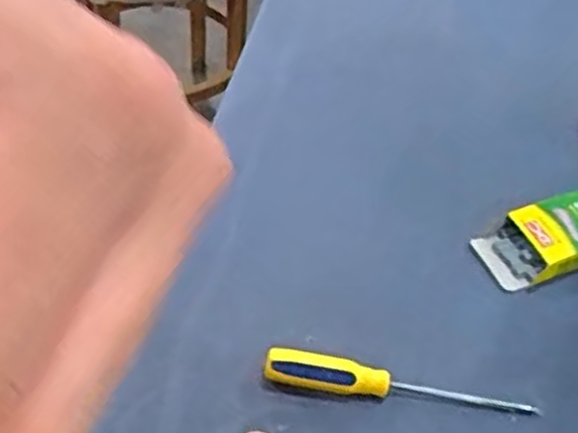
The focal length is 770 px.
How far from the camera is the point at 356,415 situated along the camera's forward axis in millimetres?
694

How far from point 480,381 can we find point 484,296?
0.12 metres

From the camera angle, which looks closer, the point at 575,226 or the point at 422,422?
the point at 422,422

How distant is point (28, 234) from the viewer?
9.8 centimetres

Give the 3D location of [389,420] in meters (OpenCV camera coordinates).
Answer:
(0.090, 0.181, 0.694)

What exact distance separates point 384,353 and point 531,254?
0.20 meters

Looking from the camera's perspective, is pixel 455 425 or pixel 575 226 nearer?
pixel 455 425

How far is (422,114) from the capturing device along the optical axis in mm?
1050

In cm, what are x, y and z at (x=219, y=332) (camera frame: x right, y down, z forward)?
(-6.7, 11.3, 75.7)

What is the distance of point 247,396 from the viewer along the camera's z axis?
707 millimetres

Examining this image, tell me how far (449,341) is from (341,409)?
0.464 ft

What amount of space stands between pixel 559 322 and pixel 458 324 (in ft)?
0.33

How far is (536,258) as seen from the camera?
0.81 metres

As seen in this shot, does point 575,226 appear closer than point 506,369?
No

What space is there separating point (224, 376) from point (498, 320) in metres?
0.28

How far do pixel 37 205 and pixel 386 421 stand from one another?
63.4 centimetres

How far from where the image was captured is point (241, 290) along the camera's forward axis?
821 millimetres

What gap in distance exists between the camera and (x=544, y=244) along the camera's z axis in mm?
803

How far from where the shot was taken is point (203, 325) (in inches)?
30.14

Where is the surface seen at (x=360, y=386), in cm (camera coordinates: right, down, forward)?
(6.5, 15.3, 70.2)

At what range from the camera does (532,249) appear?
2.658 feet
